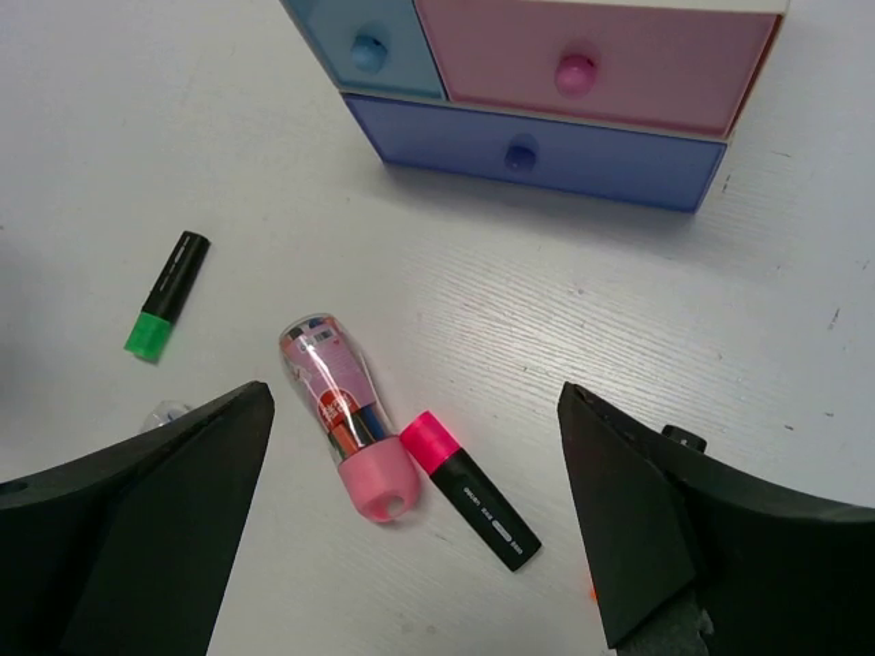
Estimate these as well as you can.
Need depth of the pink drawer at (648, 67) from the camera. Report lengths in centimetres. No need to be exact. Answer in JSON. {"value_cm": 24}
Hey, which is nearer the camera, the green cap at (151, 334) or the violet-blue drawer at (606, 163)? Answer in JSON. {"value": "violet-blue drawer"}
